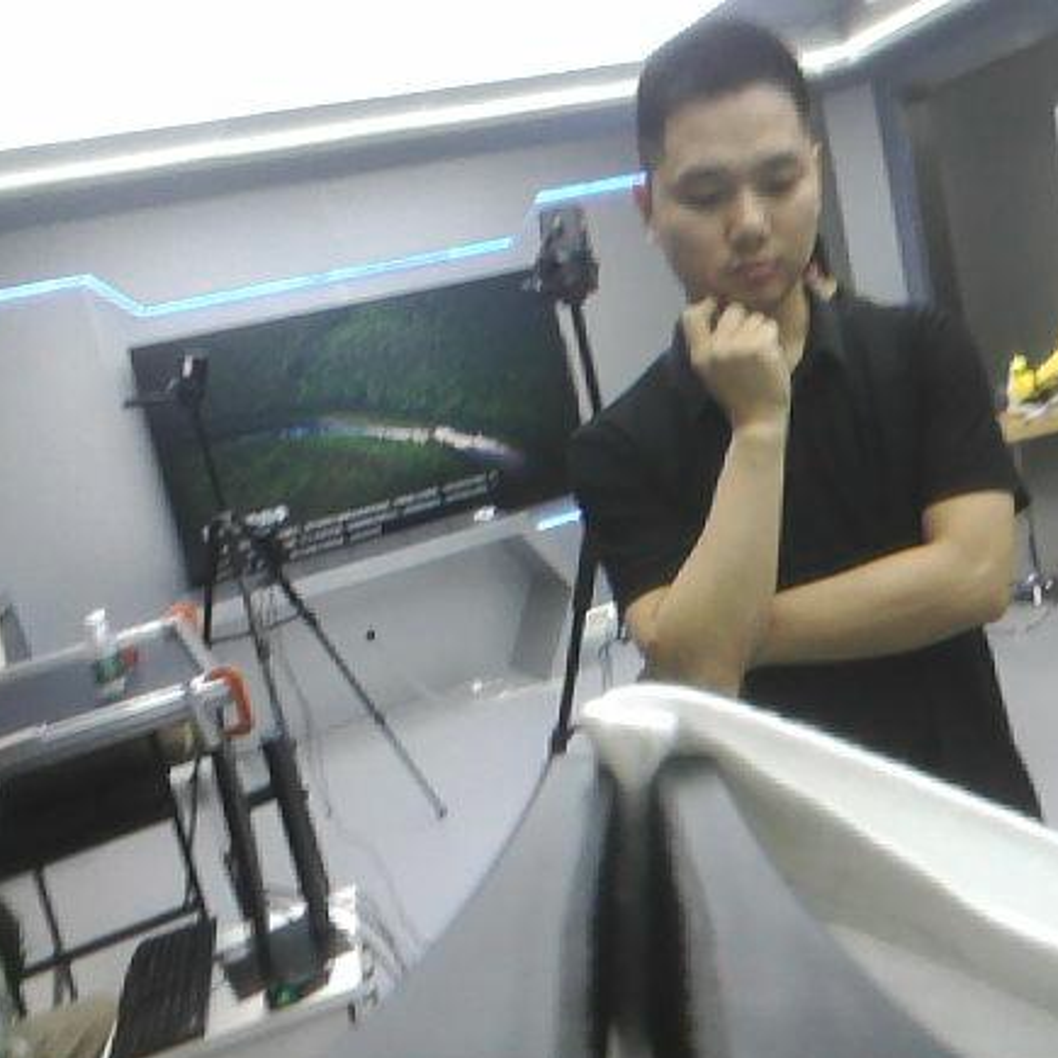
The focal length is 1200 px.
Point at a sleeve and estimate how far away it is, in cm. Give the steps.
Pixel: (636, 533)
Edge pixels: (591, 424), (660, 585)
Size in the image = sqrt((660 - 591)**2 + (585 - 424)**2) = 175 px
True size ~ 17.2 cm
Distance = focal length * true size / size in the image = 1200 * 17.2 / 175 = 117.9 cm
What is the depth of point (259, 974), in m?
2.029
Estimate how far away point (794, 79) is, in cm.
106.0
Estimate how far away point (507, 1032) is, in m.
0.071
